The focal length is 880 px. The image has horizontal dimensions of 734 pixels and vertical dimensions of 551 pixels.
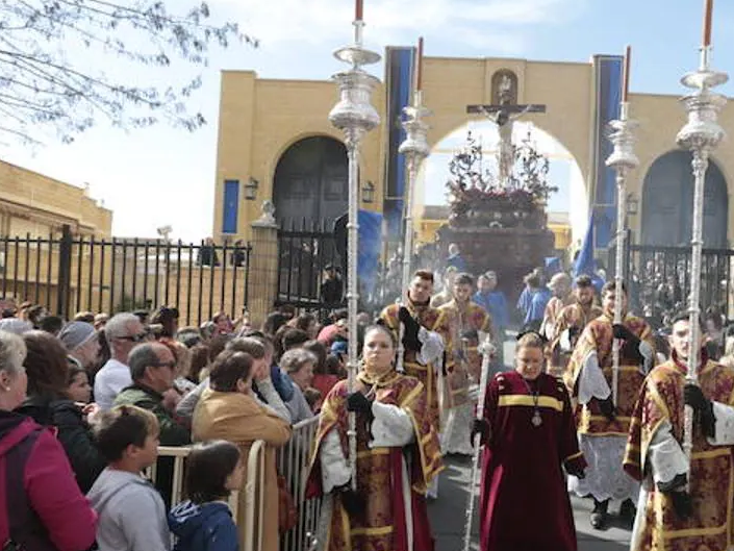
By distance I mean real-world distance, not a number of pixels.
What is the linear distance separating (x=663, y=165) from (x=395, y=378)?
80.0 feet

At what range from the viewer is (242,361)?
464 cm

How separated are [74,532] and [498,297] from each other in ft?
40.4

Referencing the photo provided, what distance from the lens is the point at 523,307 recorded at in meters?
14.7

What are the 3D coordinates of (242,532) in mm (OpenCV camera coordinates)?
(-631, 1314, 4505)

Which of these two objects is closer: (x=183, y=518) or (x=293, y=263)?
(x=183, y=518)

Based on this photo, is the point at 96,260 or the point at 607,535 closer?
the point at 607,535

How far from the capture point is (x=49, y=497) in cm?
280

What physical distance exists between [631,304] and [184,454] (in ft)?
42.1

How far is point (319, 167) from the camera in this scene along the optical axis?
29.1m

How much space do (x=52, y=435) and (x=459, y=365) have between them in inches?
269

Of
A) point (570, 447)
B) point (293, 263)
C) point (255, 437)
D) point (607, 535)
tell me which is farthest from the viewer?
point (293, 263)

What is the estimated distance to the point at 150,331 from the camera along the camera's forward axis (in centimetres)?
752

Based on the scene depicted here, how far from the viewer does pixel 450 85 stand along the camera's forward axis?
2745 cm

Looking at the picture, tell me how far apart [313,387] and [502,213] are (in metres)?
15.1

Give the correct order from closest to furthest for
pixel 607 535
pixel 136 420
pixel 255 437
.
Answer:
1. pixel 136 420
2. pixel 255 437
3. pixel 607 535

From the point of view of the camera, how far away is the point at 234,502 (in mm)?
4414

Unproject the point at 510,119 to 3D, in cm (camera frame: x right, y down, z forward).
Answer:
(385, -415, 2333)

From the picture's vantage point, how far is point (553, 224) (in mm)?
32727

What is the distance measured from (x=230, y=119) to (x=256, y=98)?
1065 millimetres

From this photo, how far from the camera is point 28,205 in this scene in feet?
117

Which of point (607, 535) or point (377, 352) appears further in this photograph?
point (607, 535)

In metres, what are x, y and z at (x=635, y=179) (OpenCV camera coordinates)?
(8.28, -2.97, 26.43)
